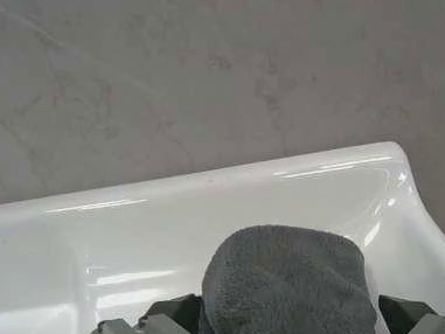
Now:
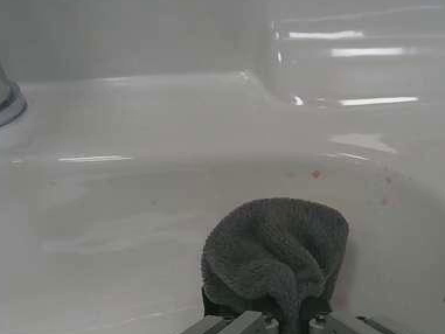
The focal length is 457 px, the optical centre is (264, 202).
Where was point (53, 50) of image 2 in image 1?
out of view
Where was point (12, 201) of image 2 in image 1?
out of view
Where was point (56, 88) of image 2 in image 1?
out of view
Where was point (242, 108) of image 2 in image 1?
out of view
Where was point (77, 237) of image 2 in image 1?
out of view
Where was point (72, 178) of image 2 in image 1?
out of view
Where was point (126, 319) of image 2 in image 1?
out of view
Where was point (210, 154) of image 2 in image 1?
out of view
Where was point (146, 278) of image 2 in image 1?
out of view
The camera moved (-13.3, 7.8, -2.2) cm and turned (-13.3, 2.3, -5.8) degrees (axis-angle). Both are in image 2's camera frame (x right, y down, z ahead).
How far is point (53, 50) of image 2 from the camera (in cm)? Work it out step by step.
In image 1: out of view, so can't triangulate
Estimated depth: about 30.7 cm
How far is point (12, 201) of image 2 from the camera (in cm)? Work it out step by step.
In image 1: out of view, so can't triangulate
Estimated depth: about 26.5 cm
